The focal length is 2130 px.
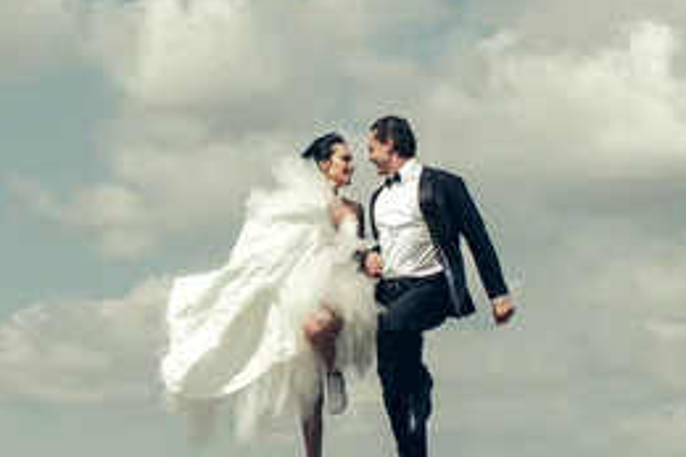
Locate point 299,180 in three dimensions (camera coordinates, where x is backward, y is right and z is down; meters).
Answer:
(-14.85, -0.30, -0.33)

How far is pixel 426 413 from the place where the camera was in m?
13.9

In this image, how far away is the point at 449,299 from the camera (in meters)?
13.9

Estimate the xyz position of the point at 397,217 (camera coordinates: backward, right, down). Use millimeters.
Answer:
(-14012, 352, -69)

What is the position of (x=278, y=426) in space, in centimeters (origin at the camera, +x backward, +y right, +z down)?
(-1521, -46, 141)

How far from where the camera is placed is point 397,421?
45.5 feet

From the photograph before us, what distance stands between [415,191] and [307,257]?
1319mm

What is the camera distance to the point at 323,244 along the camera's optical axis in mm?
14803

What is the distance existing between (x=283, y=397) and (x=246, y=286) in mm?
844

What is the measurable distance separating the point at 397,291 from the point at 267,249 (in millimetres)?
1452

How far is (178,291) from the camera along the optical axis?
15718 millimetres

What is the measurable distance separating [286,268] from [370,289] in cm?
82

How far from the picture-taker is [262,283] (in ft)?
50.0

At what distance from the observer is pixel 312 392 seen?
1501 centimetres

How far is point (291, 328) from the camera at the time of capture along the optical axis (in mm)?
14969

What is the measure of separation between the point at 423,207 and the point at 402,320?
0.74 metres

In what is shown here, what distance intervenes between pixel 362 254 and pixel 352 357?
0.74 m

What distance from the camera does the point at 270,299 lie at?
15.3m
